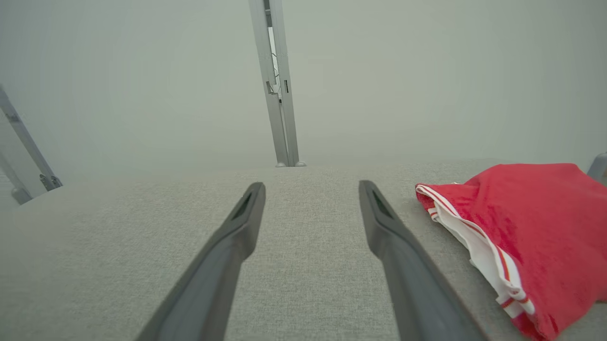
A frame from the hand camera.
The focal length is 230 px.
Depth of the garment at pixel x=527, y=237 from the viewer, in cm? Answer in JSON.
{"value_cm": 20.0}
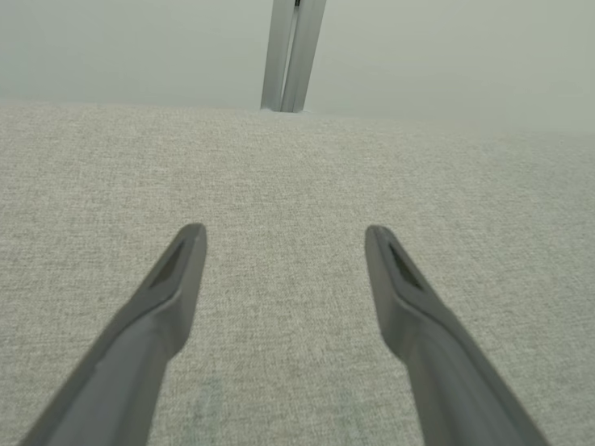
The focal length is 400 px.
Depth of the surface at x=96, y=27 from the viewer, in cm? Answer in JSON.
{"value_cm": 51.3}
